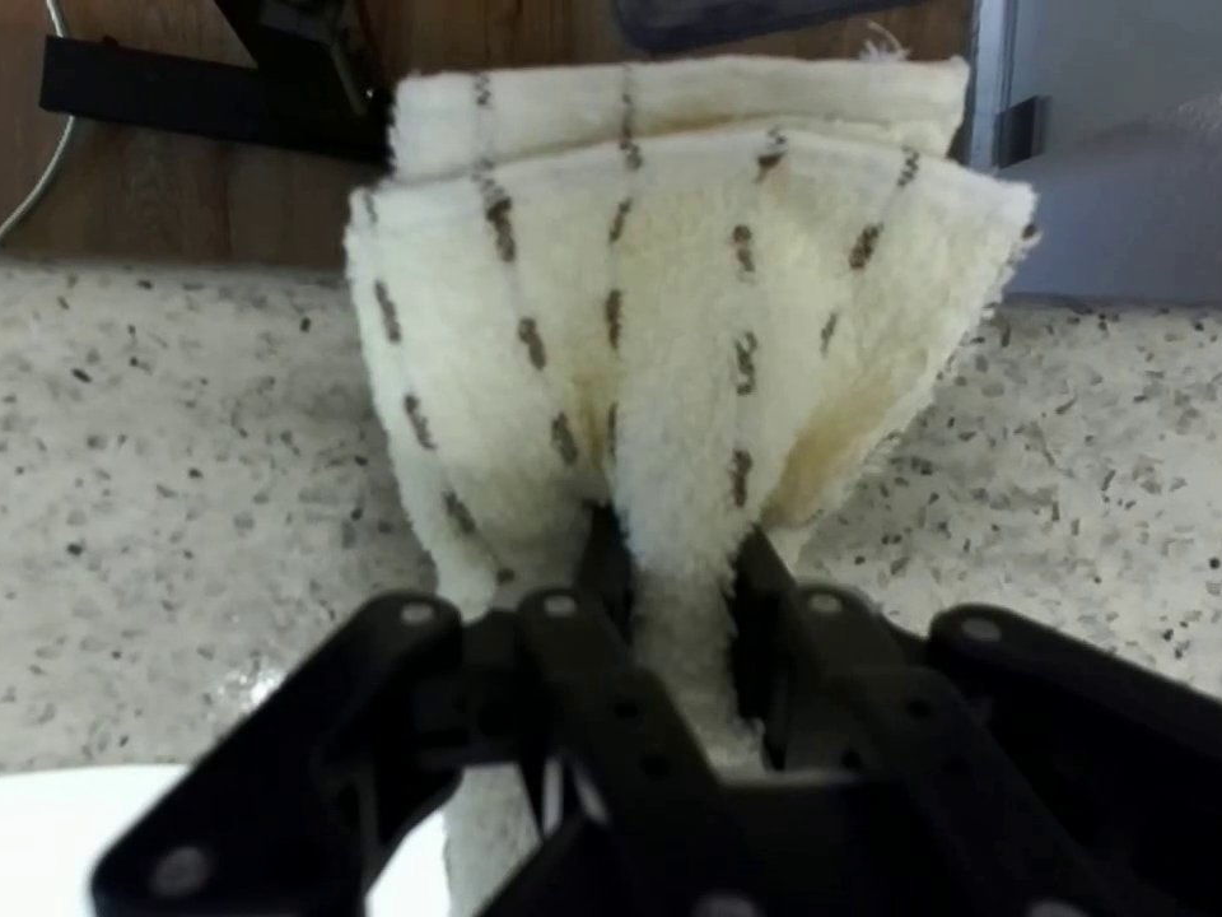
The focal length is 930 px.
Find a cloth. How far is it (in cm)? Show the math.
Position in the image: (559, 293)
Edges: (389, 174), (895, 443)
Span in the image = √((895 − 389)² + (443 − 174)²) = 573 px
Physical span ≈ 9.3 cm
Depth = focal length × physical span ÷ span in the image = 930 × 9.3 ÷ 573 = 15.1 cm
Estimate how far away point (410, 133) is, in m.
0.148
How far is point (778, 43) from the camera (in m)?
1.053
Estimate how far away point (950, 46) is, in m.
1.069
